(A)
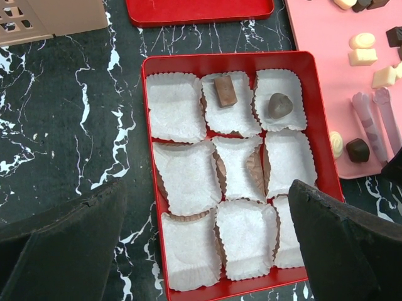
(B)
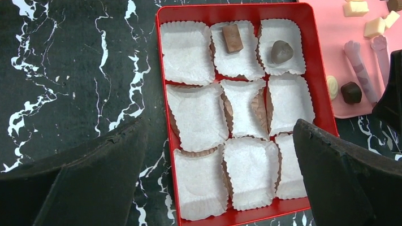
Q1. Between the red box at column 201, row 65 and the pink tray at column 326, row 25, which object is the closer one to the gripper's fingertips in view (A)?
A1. The red box

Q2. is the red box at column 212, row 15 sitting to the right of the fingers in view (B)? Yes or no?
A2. No

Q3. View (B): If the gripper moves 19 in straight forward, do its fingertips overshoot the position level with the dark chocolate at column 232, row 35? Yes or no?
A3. Yes

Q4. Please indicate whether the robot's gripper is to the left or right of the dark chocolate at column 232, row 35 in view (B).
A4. Left

